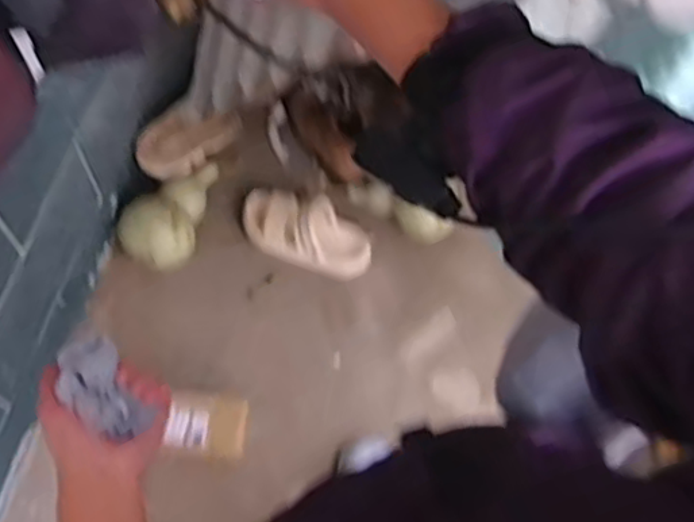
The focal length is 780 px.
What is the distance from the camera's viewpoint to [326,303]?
1.516m

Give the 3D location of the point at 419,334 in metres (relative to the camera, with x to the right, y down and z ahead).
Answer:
(0.136, 0.139, 1.484)

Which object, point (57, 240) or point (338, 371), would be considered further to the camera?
point (338, 371)

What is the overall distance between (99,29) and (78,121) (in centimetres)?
61.9

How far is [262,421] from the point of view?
1465mm

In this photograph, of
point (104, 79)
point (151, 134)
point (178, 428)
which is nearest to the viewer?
point (104, 79)

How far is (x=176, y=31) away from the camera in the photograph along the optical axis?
1.434 m

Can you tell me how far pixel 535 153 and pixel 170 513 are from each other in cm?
116.6

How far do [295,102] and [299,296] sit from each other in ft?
1.408

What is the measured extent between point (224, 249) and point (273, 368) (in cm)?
24.7

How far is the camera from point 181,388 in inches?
55.66

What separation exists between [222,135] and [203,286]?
33.0 centimetres

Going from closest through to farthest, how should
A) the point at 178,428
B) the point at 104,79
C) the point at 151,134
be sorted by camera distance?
1. the point at 104,79
2. the point at 178,428
3. the point at 151,134

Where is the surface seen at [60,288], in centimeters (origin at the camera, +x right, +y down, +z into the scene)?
(-48.8, 4.7, 130.5)

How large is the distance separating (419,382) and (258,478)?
0.345 metres

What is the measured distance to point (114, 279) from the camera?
1.442 m

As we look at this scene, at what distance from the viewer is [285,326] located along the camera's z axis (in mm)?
1507

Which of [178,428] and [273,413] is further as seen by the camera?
[273,413]

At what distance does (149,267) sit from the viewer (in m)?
1.454

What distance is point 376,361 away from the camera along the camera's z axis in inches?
58.72

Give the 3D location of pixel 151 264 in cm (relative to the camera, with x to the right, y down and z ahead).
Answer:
(-36.9, 0.7, 145.5)

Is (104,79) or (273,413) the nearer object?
(104,79)

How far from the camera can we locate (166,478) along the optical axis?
4.509 ft
